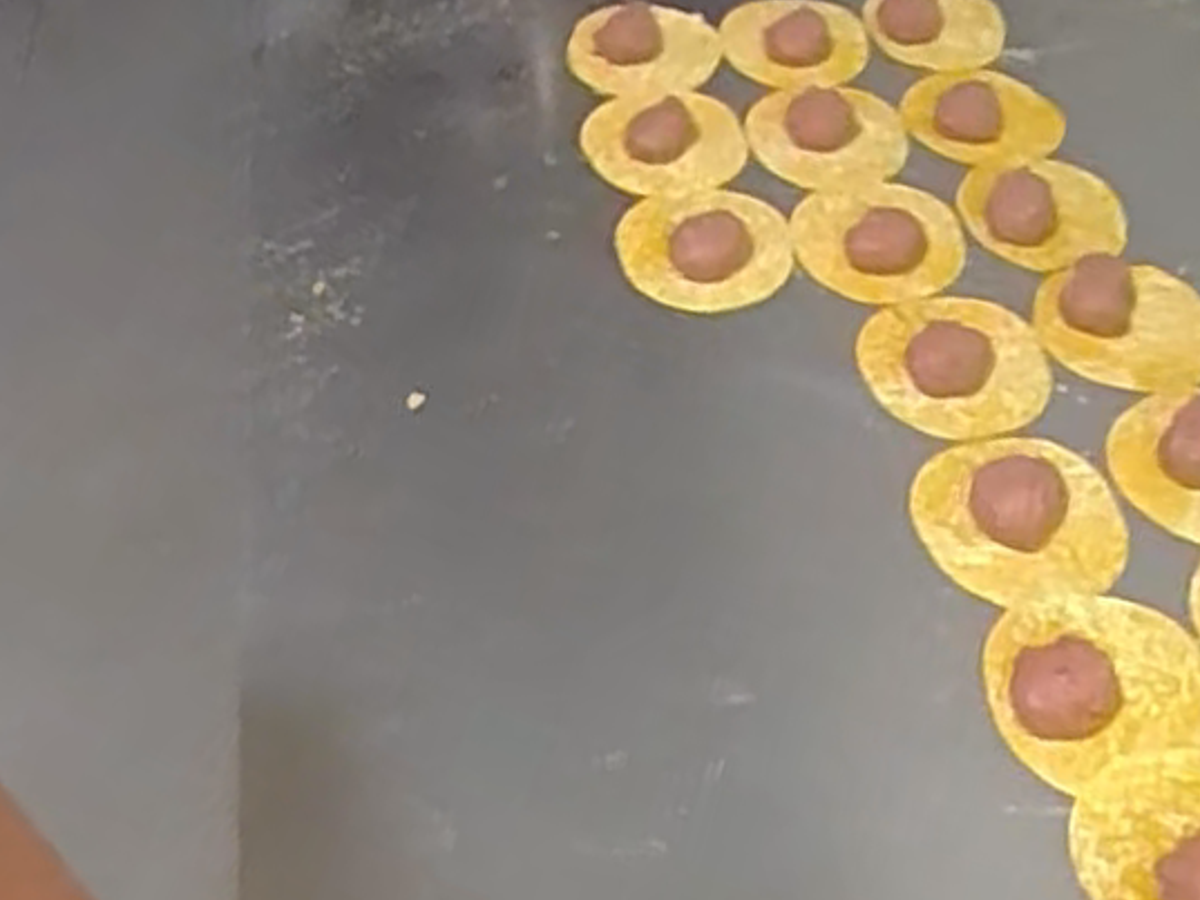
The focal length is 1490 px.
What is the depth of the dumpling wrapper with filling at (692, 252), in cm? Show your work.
Edge pixels: (614, 249), (794, 249)
Actual size ≈ 8.5 cm
Size in pixels = 794 − 614 = 180 px
Distance = focal length × actual size ÷ size in pixels = 1490 × 8.5 ÷ 180 = 70.4 cm
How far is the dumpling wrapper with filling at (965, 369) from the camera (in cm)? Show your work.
Edge pixels: (858, 370), (1052, 370)
Actual size ≈ 8.6 cm
Size in pixels = 1052 − 858 = 194 px
Distance = focal length × actual size ÷ size in pixels = 1490 × 8.6 ÷ 194 = 66.1 cm
